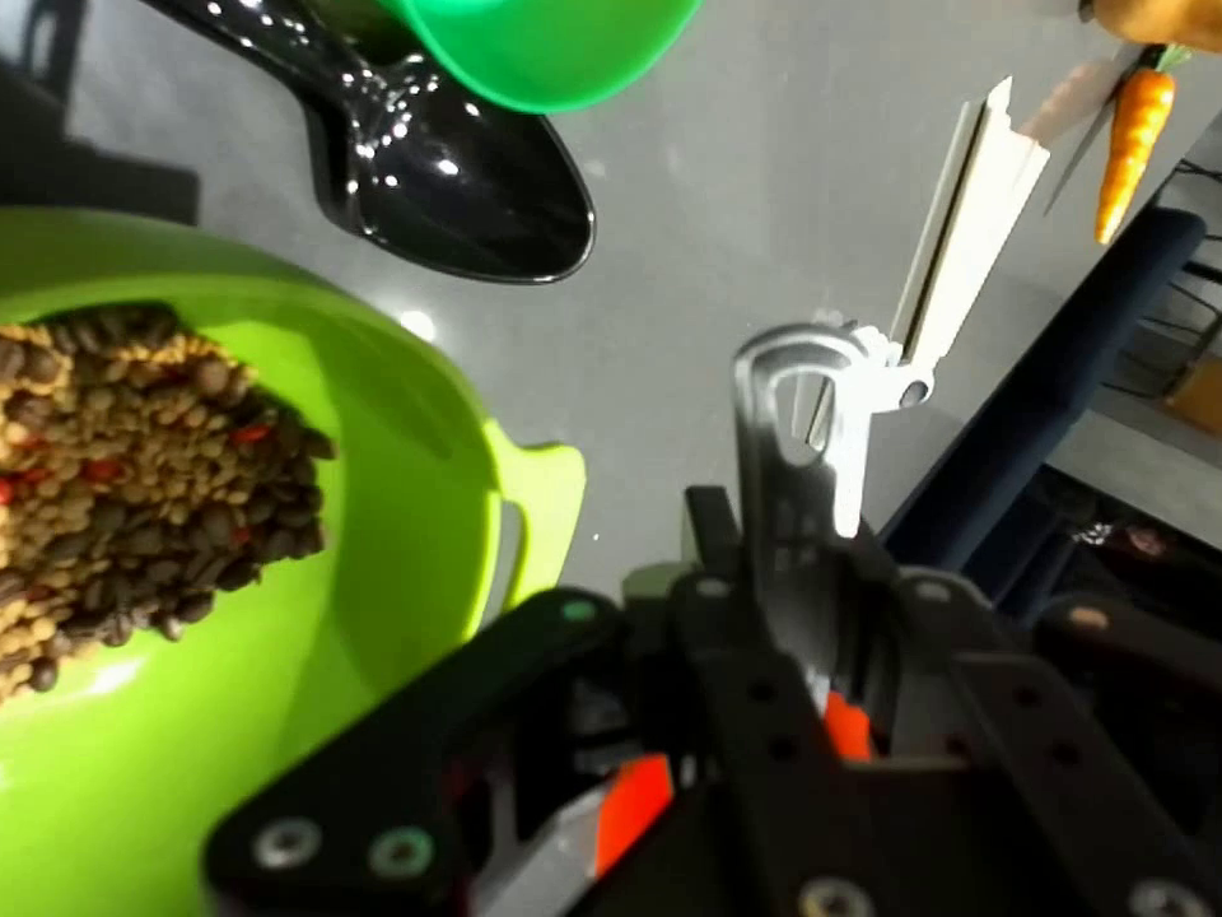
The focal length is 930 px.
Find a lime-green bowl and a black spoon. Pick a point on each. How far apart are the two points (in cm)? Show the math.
Lime-green bowl: pixel (47, 813), depth ≈ 23.2 cm
Black spoon: pixel (448, 180), depth ≈ 24.3 cm
Offset in the image plane ≈ 18.8 cm
Depth offset = 24.3 − 23.2 = 1.1 cm
Distance = √(offset in the image plane² + depth offset²) = √(18.8² + 1.1²) = 18.8 cm
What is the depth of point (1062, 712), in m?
0.095
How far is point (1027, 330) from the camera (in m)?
0.904
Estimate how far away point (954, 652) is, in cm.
10.9
